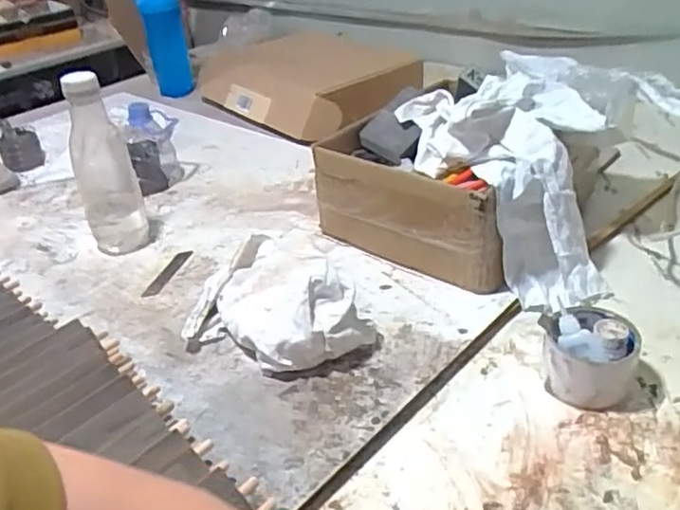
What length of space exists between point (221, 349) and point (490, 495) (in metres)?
0.310

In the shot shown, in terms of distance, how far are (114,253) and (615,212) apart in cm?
67.5

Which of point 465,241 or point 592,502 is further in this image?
point 465,241

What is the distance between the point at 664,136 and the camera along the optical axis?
1.021m

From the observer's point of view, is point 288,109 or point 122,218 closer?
point 122,218

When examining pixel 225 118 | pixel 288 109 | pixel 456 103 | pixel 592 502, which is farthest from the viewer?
pixel 225 118

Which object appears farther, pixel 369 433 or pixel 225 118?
pixel 225 118

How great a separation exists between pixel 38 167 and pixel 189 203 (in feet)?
1.238

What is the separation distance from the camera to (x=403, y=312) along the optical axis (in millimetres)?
711

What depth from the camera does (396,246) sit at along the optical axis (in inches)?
30.82

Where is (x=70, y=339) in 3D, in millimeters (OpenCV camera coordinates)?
(-264, 83, 626)

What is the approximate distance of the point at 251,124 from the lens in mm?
1297

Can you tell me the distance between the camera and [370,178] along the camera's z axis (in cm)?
74.9

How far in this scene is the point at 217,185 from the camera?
3.476 feet

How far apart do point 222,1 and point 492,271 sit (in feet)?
6.734

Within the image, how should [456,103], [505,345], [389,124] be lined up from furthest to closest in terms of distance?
[389,124], [456,103], [505,345]

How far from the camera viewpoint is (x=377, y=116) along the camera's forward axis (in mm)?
842

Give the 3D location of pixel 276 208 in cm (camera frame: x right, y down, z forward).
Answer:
(-9.5, -7.0, 96.0)

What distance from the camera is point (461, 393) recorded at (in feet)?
2.027

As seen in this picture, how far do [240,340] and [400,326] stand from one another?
17.0cm

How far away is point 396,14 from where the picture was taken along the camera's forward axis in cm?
151.6

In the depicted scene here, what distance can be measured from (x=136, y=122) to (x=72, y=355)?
58.0 centimetres

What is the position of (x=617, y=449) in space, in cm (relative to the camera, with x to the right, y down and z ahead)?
(23.7, 16.6, 54.4)
